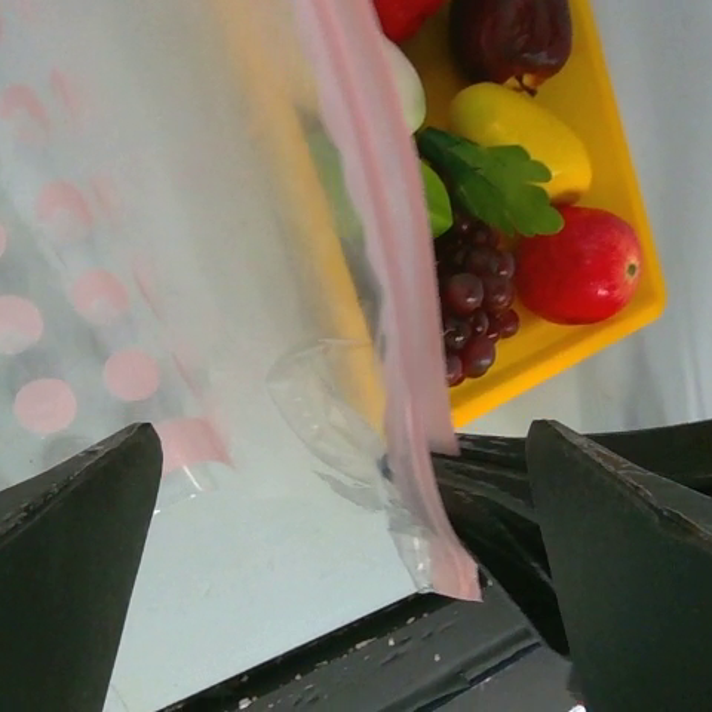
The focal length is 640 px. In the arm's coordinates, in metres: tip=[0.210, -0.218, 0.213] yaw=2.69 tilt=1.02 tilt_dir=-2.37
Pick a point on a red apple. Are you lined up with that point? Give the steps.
Red apple: pixel (577, 270)
Going straight down, the gripper lands at: (152, 415)
Error right in the picture ≈ 0.241 m
Error up in the picture ≈ 0.087 m
Picture right, in the arm's axes = (cos(yaw), sin(yaw)) = (cos(2.69), sin(2.69)) = (-0.900, 0.436)
Picture up, in the arm's axes = (-sin(yaw), cos(yaw)) = (-0.436, -0.900)
Move = error right * picture right + error up * picture up = 0.241 * (-0.900, 0.436) + 0.087 * (-0.436, -0.900) = (-0.255, 0.027) m
Goal = tip + move = (0.210, -0.218) + (-0.255, 0.027) = (-0.045, -0.191) m
Length of the move = sqrt((-0.255)^2 + 0.027^2) = 0.256 m
Lined up (within 0.02 m)? 0.256 >= 0.02, so no
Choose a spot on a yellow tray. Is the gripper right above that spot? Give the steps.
Yellow tray: pixel (551, 347)
Going straight down, the gripper lands at: (152, 415)
Error right in the picture ≈ 0.235 m
Error up in the picture ≈ 0.040 m
Picture right, in the arm's axes = (cos(yaw), sin(yaw)) = (cos(2.69), sin(2.69)) = (-0.900, 0.436)
Picture up, in the arm's axes = (-sin(yaw), cos(yaw)) = (-0.436, -0.900)
Move = error right * picture right + error up * picture up = 0.235 * (-0.900, 0.436) + 0.040 * (-0.436, -0.900) = (-0.229, 0.066) m
Goal = tip + move = (0.210, -0.218) + (-0.229, 0.066) = (-0.019, -0.152) m
Length of the move = sqrt((-0.229)^2 + 0.066^2) = 0.238 m
Lined up (within 0.02 m)? 0.238 >= 0.02, so no
